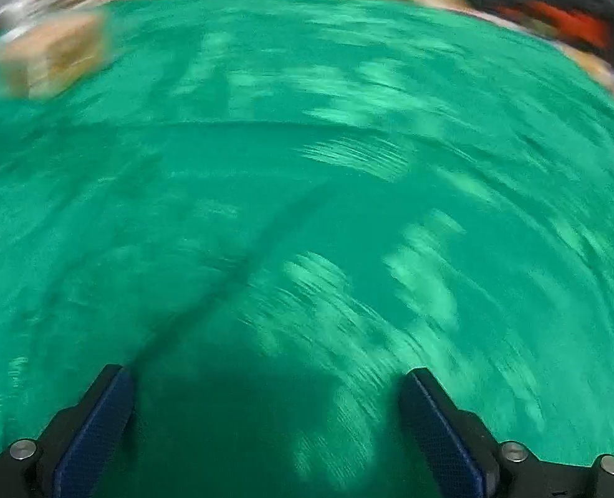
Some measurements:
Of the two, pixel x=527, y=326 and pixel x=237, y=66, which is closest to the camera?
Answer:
pixel x=527, y=326
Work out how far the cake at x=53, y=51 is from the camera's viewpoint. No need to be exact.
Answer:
about 20 cm
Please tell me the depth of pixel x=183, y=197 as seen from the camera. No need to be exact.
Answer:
about 16 cm
